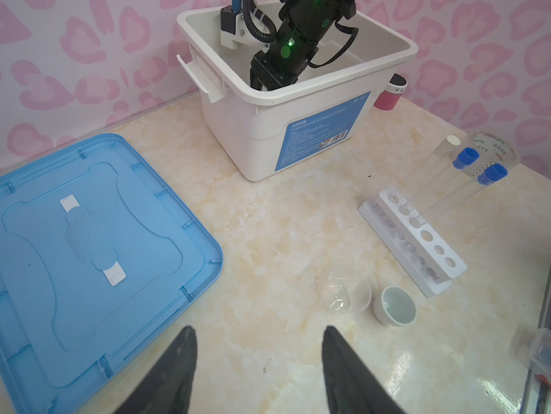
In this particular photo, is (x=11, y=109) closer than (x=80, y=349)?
No

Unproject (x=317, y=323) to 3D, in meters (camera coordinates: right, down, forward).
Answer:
(0.052, 0.141, 0.304)

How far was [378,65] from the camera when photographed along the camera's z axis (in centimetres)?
33.2

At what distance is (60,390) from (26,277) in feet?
0.45

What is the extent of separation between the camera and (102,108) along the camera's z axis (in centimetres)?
42.7

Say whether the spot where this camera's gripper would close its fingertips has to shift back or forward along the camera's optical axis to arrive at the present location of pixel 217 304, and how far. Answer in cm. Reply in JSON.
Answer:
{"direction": "forward", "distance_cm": 20.0}

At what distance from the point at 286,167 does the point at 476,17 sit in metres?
0.54

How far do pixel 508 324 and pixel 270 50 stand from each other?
0.50 m

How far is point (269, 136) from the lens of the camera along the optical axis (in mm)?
317

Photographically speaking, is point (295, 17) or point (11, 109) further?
point (11, 109)

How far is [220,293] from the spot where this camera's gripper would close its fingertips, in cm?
22.6

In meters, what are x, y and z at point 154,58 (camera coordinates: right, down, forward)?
(-0.247, -0.280, 0.447)

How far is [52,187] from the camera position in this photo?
0.33m

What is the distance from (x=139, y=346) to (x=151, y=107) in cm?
45.1

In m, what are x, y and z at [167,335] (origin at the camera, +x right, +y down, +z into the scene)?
(-0.130, 0.143, 0.266)

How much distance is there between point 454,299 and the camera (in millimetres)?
357

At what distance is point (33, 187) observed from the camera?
0.33m

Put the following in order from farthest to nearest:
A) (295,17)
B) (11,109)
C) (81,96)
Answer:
(81,96), (11,109), (295,17)

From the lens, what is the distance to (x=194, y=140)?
17.35 inches

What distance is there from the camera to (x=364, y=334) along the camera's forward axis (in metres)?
0.31

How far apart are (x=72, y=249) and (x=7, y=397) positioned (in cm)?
14.9

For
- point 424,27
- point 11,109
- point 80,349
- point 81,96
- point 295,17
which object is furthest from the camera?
point 424,27

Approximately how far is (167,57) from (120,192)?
0.976 feet

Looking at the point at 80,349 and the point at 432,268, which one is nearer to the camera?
the point at 80,349

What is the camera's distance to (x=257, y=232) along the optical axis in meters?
0.36

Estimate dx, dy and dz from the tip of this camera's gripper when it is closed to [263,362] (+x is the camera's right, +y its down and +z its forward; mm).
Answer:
(-6, 119, 177)

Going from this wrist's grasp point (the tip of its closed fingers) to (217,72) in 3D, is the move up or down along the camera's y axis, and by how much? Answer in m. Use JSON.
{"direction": "up", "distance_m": 0.211}
